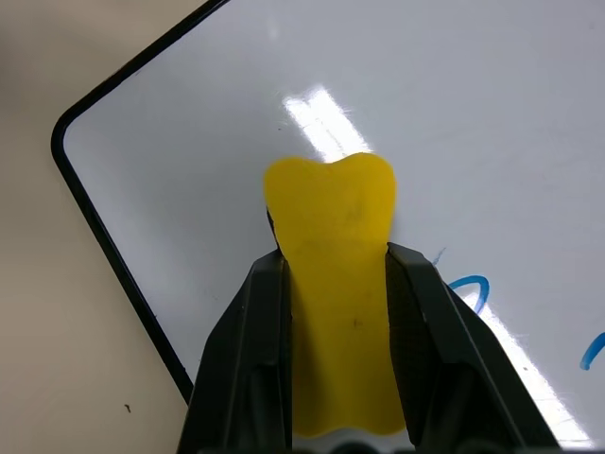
closer to viewer the surface at (208, 91) vs the eraser seen at (336, 285)	the eraser seen at (336, 285)
closer: the surface at (417, 264) or the surface at (92, 183)	the surface at (417, 264)
the surface at (491, 249) distance from lens	0.11m
the surface at (441, 318) z-depth	0.07m
